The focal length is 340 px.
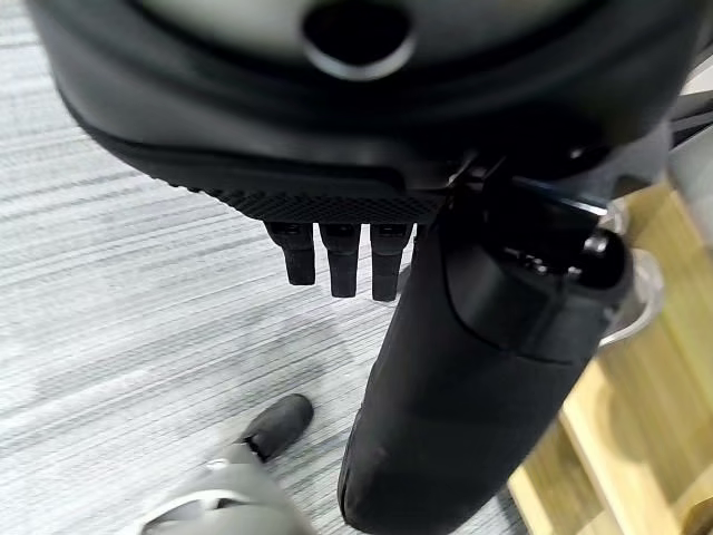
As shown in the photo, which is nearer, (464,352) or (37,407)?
(464,352)

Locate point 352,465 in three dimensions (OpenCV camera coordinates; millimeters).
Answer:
(-6, 52, 95)

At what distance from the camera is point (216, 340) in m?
0.520

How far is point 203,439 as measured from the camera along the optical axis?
491 mm

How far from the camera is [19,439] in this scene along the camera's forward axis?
436 mm

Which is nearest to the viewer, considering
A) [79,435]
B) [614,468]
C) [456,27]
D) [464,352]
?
[456,27]

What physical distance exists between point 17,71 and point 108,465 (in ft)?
2.022

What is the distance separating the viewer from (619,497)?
1.136ft

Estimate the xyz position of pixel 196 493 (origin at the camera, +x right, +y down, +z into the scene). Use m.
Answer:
(-0.141, 0.170, 0.270)

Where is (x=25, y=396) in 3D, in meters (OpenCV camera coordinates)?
(-0.468, 0.156, 0.447)

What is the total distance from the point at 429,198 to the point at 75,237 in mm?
626

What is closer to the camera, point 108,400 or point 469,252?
point 469,252

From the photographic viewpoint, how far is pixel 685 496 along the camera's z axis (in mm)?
372

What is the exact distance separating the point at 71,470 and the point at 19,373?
14.9 centimetres

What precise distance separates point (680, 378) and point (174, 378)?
0.674m

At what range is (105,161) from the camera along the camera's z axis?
52.9 cm

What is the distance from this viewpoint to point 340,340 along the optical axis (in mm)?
573

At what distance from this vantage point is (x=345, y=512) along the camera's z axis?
4.05 inches

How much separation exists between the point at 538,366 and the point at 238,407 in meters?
0.537

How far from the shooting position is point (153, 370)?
1.613 feet

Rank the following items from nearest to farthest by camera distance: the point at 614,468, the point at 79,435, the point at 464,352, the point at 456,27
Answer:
the point at 456,27
the point at 464,352
the point at 614,468
the point at 79,435

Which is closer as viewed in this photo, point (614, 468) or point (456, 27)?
point (456, 27)

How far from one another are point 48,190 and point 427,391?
2.211 feet
